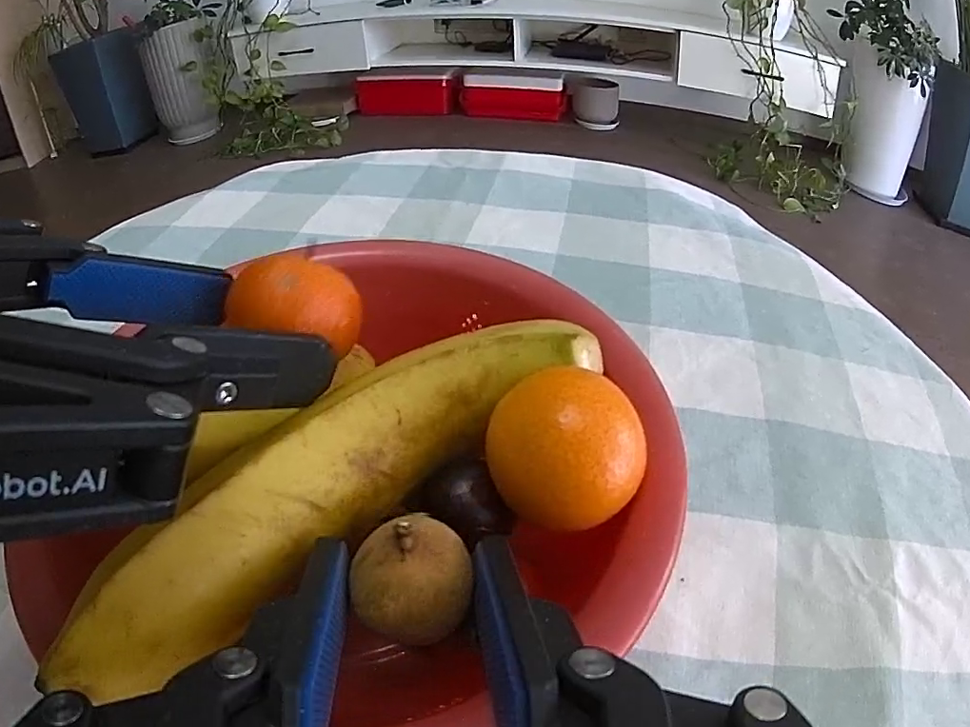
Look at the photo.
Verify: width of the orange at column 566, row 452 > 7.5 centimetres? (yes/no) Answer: no
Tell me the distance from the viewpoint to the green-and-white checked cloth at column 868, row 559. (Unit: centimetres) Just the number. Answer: 15.5
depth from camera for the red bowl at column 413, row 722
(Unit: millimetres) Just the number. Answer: 97
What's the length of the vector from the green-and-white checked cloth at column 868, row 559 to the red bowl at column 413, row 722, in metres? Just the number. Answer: 0.173
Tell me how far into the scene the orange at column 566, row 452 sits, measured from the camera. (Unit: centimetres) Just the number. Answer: 12.1
